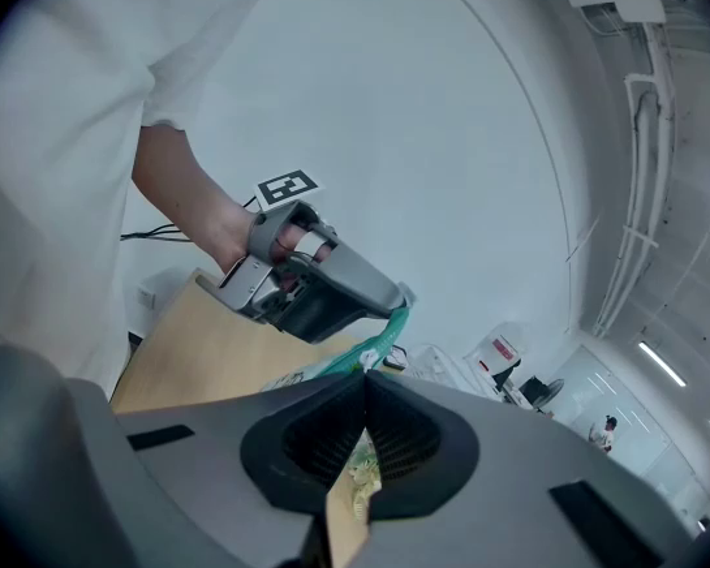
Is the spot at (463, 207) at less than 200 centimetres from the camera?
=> Yes
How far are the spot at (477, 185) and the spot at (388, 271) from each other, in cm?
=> 56.6 centimetres
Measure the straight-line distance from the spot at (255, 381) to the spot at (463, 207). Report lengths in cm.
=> 97.1 centimetres
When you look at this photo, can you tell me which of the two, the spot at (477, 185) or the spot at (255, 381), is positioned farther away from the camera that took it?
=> The spot at (477, 185)
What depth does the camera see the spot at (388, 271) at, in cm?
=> 86.0 centimetres
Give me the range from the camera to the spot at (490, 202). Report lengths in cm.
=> 78.5 centimetres
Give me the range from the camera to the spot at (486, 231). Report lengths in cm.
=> 86.9 centimetres
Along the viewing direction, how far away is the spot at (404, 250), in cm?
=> 82.1 centimetres
